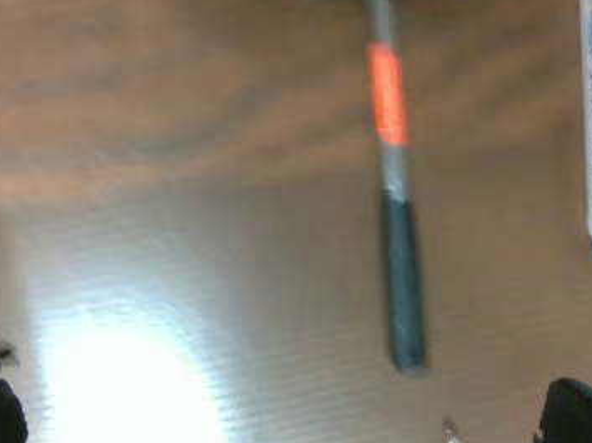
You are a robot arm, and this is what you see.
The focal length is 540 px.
- So how far is the spot at pixel (587, 85) from the hammer located at (392, 180)?
- About 9.5 centimeters
- Who is nearer to the camera, the spot at pixel (290, 14) or the spot at pixel (522, 337)?
- The spot at pixel (290, 14)
- please estimate depth for the hammer located at (392, 180)
- About 22.8 centimeters
- Range to the spot at pixel (587, 85)?
- About 23.6 centimeters
- What's the camera's distance to the spot at pixel (257, 147)?
- About 22.8 centimeters
- how far away is the spot at pixel (172, 242) from the camera in this shot
- About 23.3 centimeters
- What distance is the spot at pixel (214, 149) from the camera at?
- About 22.7 centimeters
- From the spot at pixel (257, 147), how far is the spot at pixel (152, 290)?
- About 7.8 centimeters
